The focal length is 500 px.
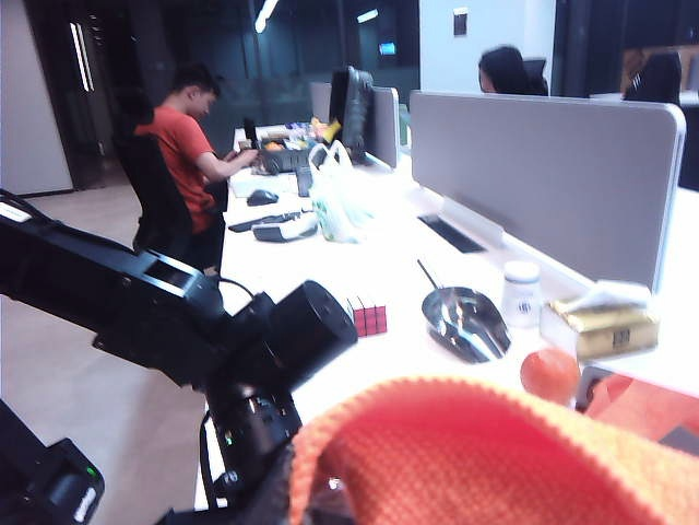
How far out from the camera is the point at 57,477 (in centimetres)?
39.9

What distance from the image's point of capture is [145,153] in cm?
220.9

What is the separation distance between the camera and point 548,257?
105.4 centimetres

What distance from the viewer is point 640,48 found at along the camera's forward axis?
4.49 m

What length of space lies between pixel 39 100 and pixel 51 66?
0.45 metres

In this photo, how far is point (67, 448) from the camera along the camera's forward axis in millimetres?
417

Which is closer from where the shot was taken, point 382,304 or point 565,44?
point 382,304

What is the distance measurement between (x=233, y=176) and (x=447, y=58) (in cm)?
306.2

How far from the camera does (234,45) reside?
511.4 centimetres

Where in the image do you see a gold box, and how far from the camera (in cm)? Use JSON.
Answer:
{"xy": [606, 322], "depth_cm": 71.0}

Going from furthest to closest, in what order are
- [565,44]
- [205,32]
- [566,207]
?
[205,32], [565,44], [566,207]

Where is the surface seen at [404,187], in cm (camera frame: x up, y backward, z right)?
(27.6, -187.3, 18.4)

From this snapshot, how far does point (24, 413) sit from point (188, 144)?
1.27 metres

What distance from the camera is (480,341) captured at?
0.76 meters

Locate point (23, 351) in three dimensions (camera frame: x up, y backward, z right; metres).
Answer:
(-0.423, -2.324, -1.550)

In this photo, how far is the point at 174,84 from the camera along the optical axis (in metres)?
2.37

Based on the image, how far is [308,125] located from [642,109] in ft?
8.35

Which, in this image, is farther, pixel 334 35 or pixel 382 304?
pixel 334 35

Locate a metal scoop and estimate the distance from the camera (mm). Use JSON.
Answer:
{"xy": [464, 322], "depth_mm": 801}
